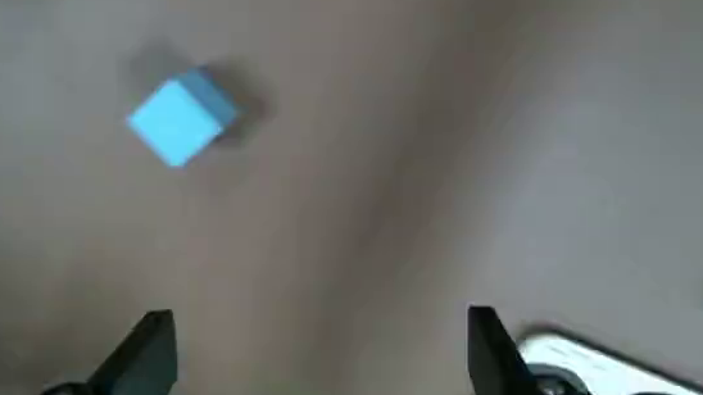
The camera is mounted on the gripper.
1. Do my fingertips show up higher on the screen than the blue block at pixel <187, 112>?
no
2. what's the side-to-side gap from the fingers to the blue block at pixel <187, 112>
left 13.6 centimetres
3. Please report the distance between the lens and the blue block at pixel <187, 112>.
43.2 centimetres
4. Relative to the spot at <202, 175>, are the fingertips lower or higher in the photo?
lower
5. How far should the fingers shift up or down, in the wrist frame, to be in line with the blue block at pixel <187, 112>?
up 4.4 centimetres
